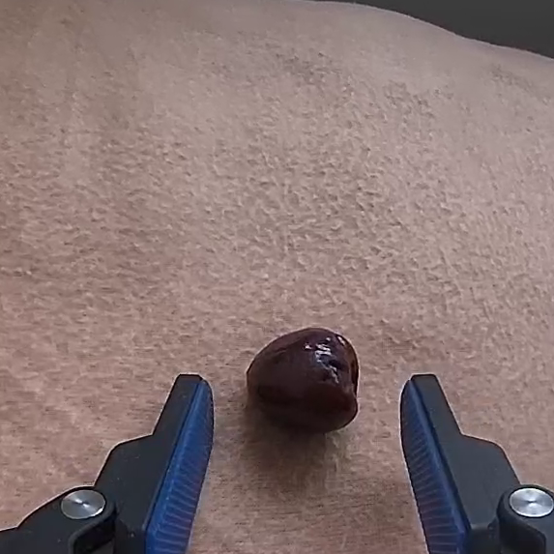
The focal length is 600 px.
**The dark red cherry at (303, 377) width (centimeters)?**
around 2.4 cm

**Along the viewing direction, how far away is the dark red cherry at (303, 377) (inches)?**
around 4.7 in

